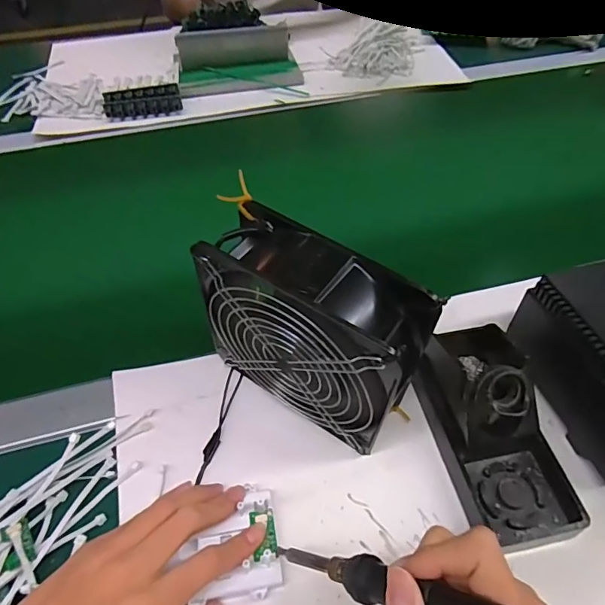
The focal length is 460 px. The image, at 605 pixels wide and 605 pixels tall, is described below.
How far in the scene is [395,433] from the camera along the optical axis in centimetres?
36.6

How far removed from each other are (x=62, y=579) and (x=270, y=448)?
0.153 meters

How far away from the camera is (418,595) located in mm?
204

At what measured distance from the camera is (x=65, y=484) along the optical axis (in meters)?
0.332

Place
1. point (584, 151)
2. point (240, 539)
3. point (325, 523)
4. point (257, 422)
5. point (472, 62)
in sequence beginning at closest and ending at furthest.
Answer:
1. point (240, 539)
2. point (325, 523)
3. point (257, 422)
4. point (584, 151)
5. point (472, 62)

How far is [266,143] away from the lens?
71.5 cm

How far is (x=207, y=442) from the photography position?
1.172ft

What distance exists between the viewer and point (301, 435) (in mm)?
365

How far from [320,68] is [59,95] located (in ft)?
1.302

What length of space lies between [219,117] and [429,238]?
39.3cm

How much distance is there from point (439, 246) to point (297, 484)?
557 millimetres

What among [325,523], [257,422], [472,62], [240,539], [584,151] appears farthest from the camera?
[472,62]

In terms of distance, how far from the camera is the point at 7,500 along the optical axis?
12.73 inches

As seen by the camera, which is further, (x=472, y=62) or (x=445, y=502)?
(x=472, y=62)

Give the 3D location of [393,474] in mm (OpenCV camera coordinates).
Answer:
(69, 130, 348)

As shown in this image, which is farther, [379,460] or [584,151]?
[584,151]

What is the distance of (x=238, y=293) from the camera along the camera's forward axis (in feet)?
0.957

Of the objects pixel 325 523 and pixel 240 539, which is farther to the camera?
pixel 325 523

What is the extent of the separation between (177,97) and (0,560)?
58.3 cm

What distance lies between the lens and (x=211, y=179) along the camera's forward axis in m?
0.723

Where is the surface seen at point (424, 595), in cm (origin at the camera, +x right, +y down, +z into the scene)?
(5.4, 13.1, 20.6)

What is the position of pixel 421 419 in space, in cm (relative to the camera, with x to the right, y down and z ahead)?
(9.5, 9.4, 36.9)

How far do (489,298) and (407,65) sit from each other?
19.59 inches
